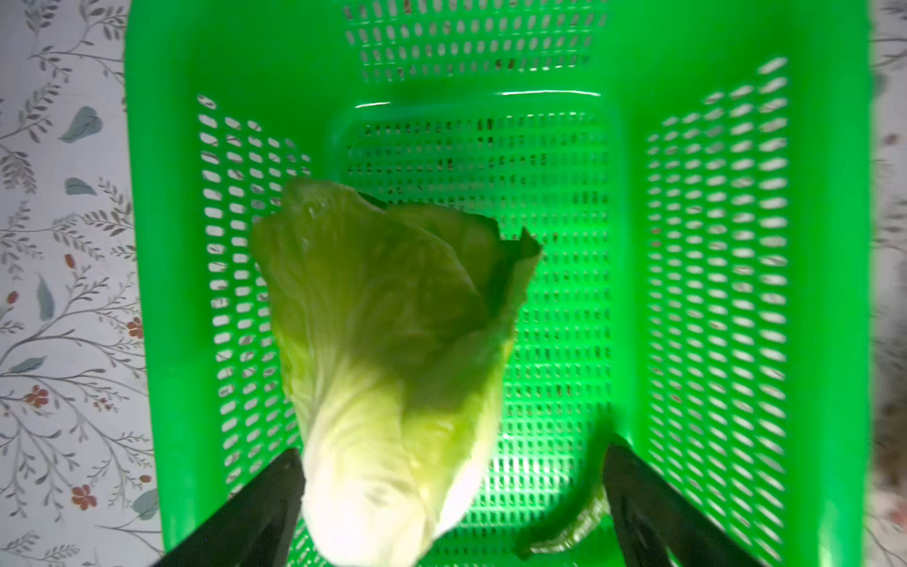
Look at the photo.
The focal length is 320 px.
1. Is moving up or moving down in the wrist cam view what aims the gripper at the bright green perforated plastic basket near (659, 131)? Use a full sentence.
Seen from the hand camera, aiming at the bright green perforated plastic basket calls for a shift up.
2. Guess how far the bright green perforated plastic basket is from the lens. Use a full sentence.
The bright green perforated plastic basket is at a depth of 184 millimetres.
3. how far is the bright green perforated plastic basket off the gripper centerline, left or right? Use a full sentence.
To line the gripper up with the bright green perforated plastic basket, it needs to move 122 millimetres right.
